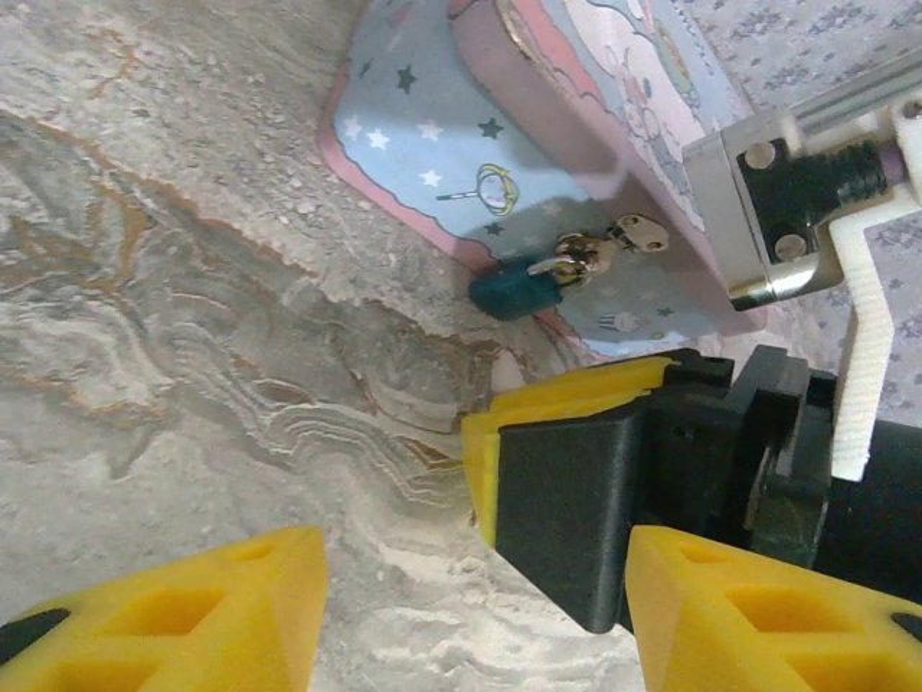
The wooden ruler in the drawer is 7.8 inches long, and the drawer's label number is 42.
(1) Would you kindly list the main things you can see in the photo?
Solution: Patterned box with a metal clasp, teal object, yellow-and-black gripper parts, marbled surface
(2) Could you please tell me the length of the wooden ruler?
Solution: 7.8 inches
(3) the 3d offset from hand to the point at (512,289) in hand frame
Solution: right by 0.6 in, up by 0.1 in, forward by 4.7 in
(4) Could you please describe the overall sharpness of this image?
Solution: Slightly soft and grainy
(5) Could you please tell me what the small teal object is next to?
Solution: The small teal object is next to the metal clasp on the pastel patterned box.
